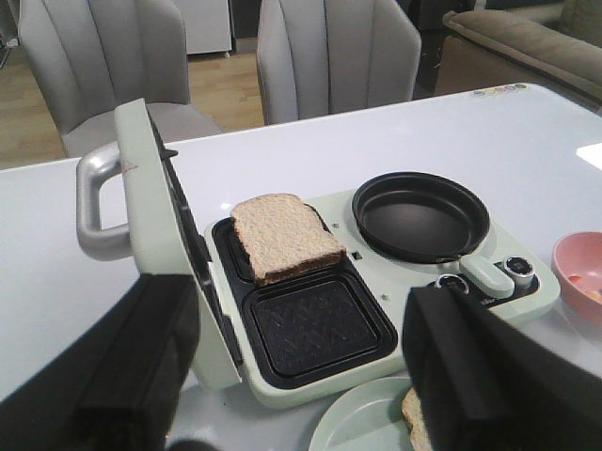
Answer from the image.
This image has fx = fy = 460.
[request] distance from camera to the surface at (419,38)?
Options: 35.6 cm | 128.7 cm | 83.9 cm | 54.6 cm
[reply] 128.7 cm
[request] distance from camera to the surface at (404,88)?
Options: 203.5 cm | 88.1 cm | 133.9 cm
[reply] 133.9 cm
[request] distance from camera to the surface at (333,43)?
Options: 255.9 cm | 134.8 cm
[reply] 134.8 cm
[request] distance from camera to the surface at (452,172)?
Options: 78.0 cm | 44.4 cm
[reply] 78.0 cm
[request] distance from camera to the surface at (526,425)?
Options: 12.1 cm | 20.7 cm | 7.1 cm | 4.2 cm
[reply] 7.1 cm
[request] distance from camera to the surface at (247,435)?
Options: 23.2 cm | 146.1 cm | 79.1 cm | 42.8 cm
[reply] 42.8 cm
